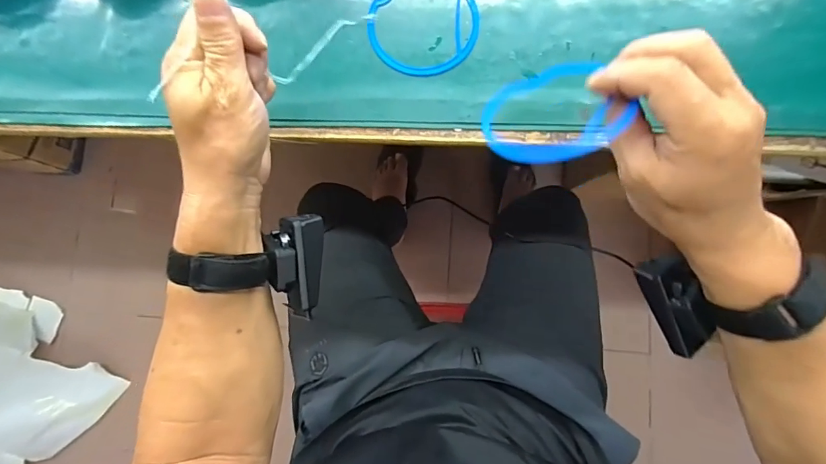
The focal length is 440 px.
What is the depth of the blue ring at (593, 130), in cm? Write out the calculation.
Edges: (495, 153), (637, 102)
Actual size ~ 9.9 cm
Size in pixels = sqrt((637 - 495)**2 + (153 - 102)**2) = 151 px
Distance = focal length * actual size / size in pixels = 440 * 9.9 / 151 = 28.8 cm
